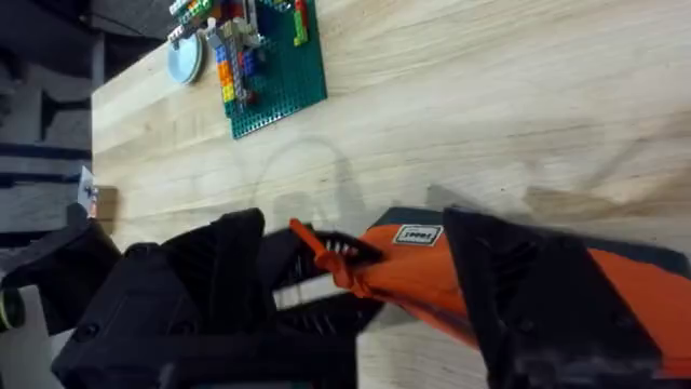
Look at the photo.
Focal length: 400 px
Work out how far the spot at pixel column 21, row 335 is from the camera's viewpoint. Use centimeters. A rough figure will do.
18 cm

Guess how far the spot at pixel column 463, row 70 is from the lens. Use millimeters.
318 mm

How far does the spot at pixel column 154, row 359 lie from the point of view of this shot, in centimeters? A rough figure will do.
10 cm

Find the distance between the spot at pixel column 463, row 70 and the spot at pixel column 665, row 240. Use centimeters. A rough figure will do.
18 cm

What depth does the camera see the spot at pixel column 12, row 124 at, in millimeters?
4888 mm

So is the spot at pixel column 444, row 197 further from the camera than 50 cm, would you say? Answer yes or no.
no

